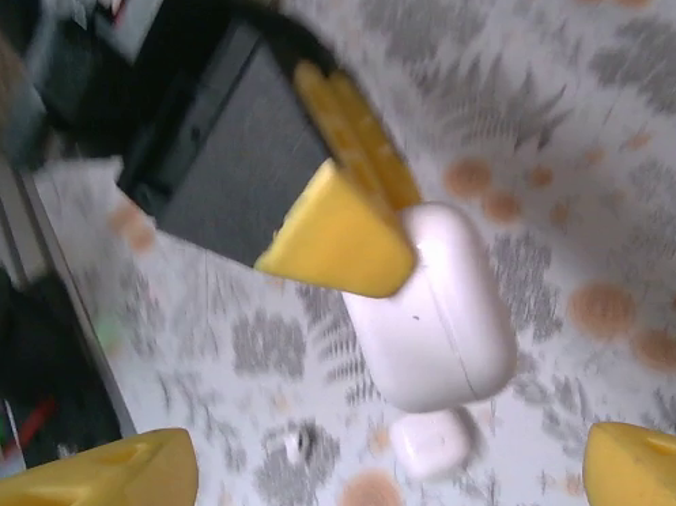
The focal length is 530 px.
What is the lateral distance, with direction, from the gripper tips to the charging case at (437,340), in mm? right by 13 mm
Forward distance along the gripper's axis, fingertips to the charging case at (437,340), in mm? 51 mm
